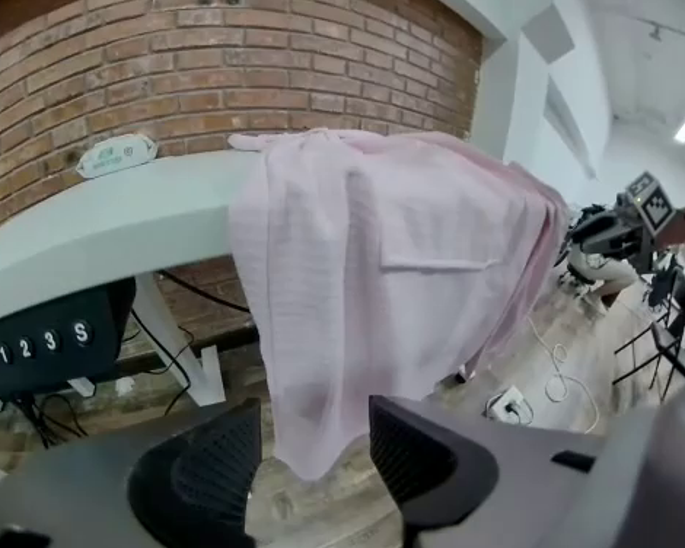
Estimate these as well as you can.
deeper object, the spot at pixel (394,481) vs the spot at pixel (359,94): The spot at pixel (359,94).
more distant: the spot at pixel (350,494) or the spot at pixel (446,421): The spot at pixel (350,494).
the spot at pixel (308,96) depth (from camera): 0.55 metres.
Euclidean distance the spot at pixel (346,101) to the spot at pixel (359,94): 0.06 metres.
